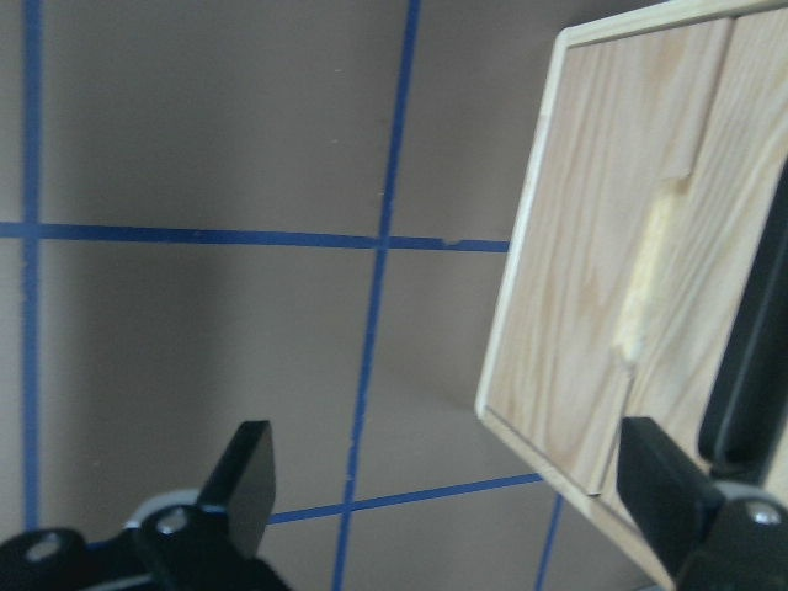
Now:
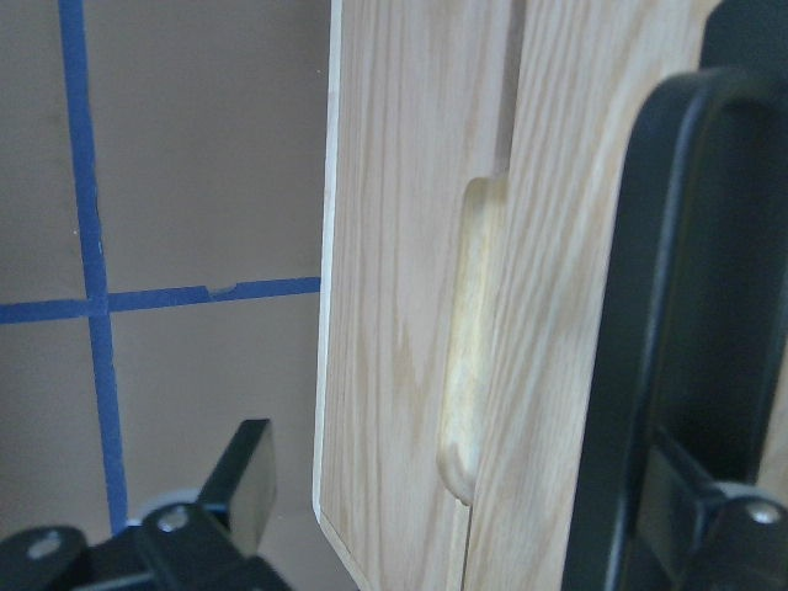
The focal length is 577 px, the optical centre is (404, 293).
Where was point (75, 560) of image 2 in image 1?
on the gripper
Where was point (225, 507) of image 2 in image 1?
on the gripper
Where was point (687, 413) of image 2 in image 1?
out of view
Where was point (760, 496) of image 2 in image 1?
on the gripper
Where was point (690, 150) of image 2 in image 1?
out of view
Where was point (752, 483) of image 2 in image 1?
out of view
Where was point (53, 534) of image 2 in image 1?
on the gripper
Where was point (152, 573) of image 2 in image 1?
on the gripper
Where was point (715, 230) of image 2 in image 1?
out of view
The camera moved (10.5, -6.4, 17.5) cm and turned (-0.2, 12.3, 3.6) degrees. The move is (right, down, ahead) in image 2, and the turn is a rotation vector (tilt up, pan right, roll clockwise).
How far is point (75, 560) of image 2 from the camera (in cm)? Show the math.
In image 1: it moves with the camera, so can't triangulate
Estimated depth ≈ 9.2 cm
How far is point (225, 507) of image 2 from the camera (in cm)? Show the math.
In image 1: it moves with the camera, so can't triangulate
Estimated depth ≈ 10.9 cm
